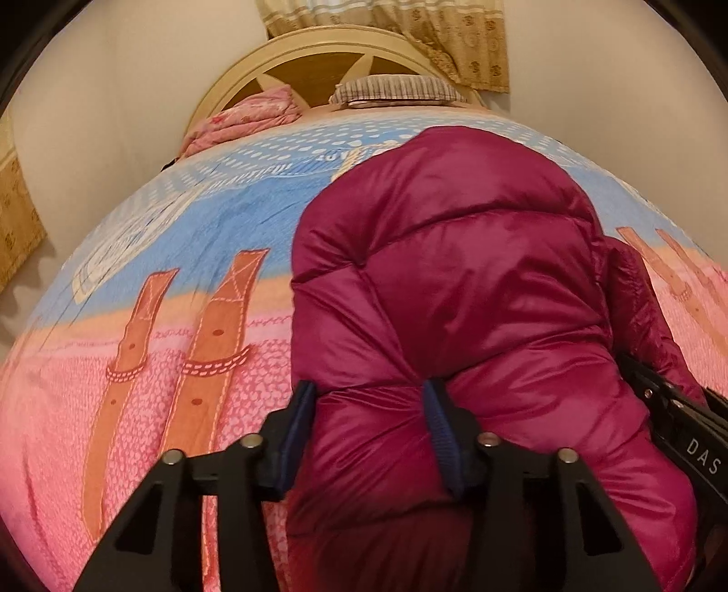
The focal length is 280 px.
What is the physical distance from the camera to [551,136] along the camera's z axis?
1333mm

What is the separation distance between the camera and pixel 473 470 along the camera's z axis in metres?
0.063

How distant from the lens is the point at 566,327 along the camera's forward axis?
94mm

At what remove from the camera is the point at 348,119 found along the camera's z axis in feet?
2.591

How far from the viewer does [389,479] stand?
83 mm

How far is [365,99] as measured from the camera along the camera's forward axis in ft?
3.324

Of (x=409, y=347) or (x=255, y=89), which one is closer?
(x=409, y=347)

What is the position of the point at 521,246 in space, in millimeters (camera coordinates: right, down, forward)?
(60, -26, 95)

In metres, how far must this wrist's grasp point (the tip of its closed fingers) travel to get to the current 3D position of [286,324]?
0.081

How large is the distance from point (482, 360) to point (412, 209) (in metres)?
0.071

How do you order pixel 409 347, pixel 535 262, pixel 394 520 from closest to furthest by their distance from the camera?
pixel 394 520, pixel 535 262, pixel 409 347

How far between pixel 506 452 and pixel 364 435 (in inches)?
2.04

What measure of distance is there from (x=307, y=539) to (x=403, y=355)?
0.280ft

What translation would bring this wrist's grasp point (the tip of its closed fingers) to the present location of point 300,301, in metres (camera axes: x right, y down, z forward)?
(-0.033, -0.041, 0.008)

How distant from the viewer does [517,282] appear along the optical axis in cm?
9.5

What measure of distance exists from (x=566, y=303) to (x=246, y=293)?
0.215m

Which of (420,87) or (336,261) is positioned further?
(420,87)

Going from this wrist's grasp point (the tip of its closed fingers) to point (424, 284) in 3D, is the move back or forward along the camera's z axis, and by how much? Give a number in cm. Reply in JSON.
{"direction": "back", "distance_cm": 1.9}

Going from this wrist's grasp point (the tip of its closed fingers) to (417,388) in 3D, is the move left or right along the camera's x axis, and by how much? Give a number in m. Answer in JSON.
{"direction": "right", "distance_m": 0.022}

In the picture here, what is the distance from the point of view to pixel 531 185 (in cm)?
10.6

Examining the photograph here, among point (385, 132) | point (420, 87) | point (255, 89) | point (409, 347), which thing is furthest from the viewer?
point (255, 89)

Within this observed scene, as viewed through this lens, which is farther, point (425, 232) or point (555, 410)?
point (425, 232)

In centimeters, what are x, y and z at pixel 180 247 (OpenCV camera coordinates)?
(-22.9, -8.1, 28.2)

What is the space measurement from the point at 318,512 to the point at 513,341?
3.87 inches

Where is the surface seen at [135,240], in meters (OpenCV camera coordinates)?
(-0.400, -0.126, 0.348)

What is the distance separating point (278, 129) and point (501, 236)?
1.093m

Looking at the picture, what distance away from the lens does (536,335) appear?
9.8cm
